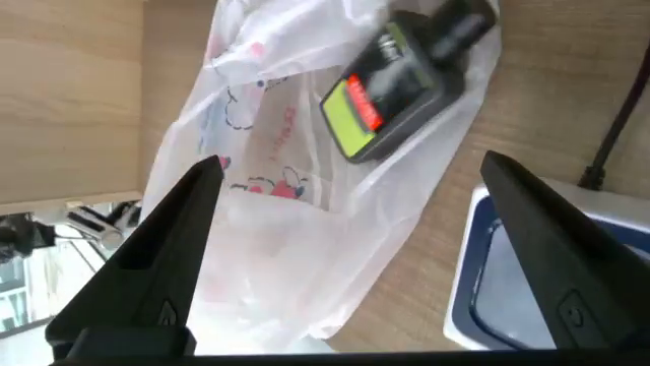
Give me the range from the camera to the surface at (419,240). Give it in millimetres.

251 millimetres

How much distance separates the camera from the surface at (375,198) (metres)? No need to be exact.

0.24 metres

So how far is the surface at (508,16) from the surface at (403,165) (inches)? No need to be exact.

5 inches

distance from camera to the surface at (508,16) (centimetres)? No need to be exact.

21 centimetres

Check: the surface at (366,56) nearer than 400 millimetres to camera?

yes

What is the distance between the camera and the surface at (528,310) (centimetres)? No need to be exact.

16 centimetres

